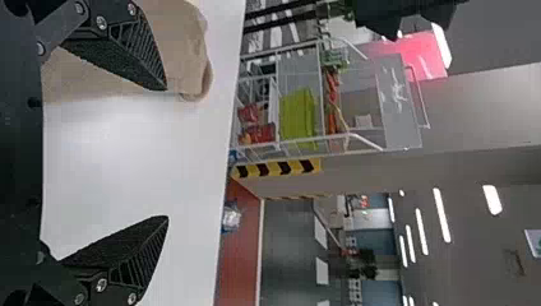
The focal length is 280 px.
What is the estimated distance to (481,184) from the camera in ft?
7.936

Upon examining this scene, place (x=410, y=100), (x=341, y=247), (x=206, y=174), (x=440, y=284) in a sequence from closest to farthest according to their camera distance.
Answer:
1. (x=206, y=174)
2. (x=410, y=100)
3. (x=440, y=284)
4. (x=341, y=247)

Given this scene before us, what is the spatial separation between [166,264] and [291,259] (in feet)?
13.643

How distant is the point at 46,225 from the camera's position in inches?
9.61

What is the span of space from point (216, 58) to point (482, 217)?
4.591 m

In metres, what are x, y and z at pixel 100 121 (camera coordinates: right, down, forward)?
(-0.195, -0.034, 0.308)

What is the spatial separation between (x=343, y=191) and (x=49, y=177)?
8.708 ft

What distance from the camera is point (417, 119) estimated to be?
1.981 metres

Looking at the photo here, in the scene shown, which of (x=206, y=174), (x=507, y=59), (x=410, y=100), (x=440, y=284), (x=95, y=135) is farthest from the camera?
(x=440, y=284)

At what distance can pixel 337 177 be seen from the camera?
2418mm

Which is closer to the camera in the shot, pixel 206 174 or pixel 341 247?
pixel 206 174

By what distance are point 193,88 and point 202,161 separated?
0.139 m

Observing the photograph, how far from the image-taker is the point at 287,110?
1709 millimetres

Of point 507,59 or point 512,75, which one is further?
point 507,59

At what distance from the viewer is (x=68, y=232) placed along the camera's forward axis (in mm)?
262

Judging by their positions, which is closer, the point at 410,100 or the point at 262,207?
the point at 410,100

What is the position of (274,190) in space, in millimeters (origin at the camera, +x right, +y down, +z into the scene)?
(2, 390, 2789)

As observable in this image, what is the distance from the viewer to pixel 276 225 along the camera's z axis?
12.101 feet

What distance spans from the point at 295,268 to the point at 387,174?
276.6cm

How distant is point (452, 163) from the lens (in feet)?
6.852

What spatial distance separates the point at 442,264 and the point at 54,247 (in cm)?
752.7

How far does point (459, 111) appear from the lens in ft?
6.706

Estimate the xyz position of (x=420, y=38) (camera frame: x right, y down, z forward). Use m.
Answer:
(1.336, -1.038, 2.521)
